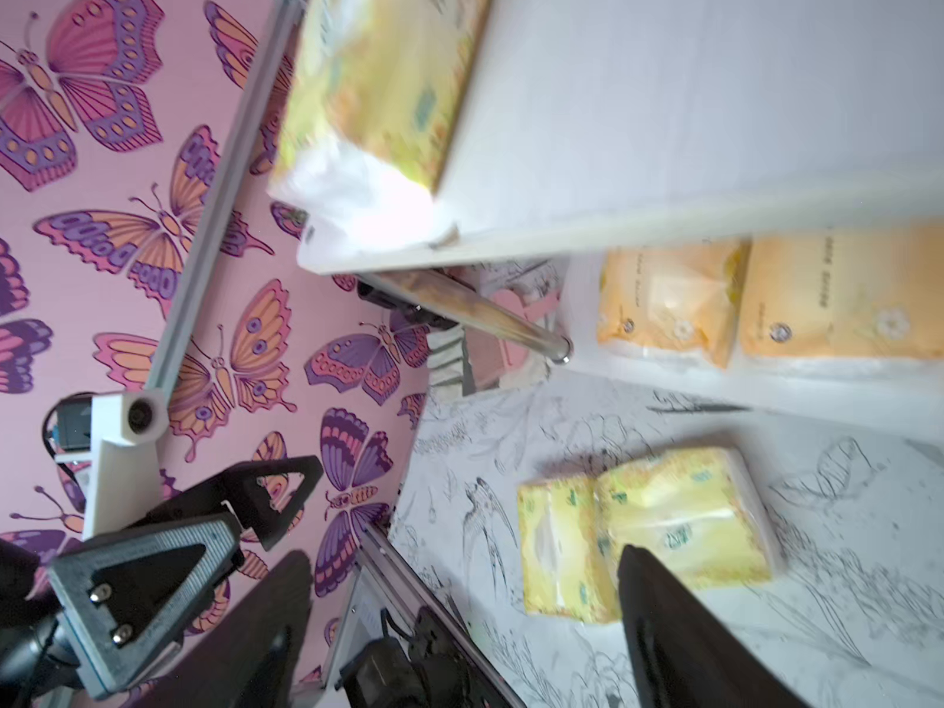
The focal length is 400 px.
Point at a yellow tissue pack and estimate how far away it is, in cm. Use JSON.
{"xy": [670, 291], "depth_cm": 31.6}
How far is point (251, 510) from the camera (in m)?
0.279
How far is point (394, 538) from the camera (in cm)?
70.0
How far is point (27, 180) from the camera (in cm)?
45.8
